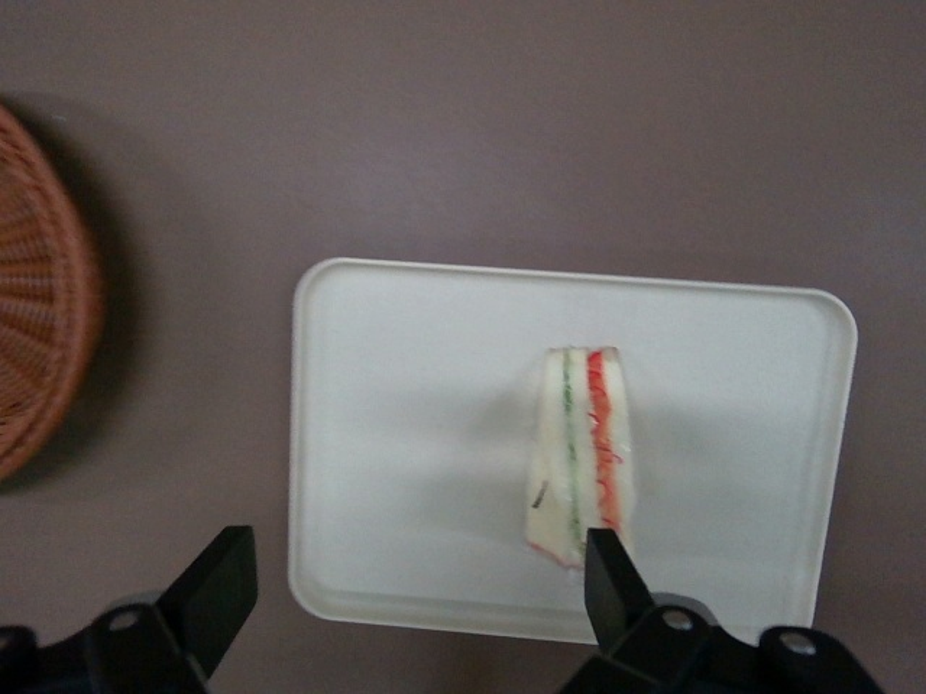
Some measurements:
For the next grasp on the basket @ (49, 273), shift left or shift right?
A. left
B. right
A. left

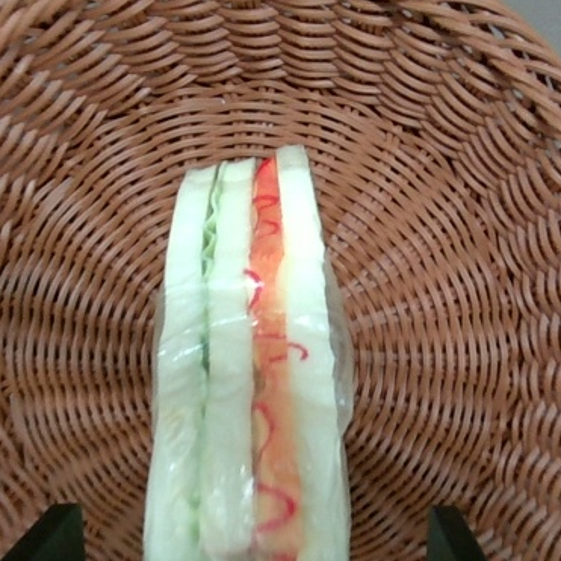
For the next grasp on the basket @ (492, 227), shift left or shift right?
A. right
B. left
A. right

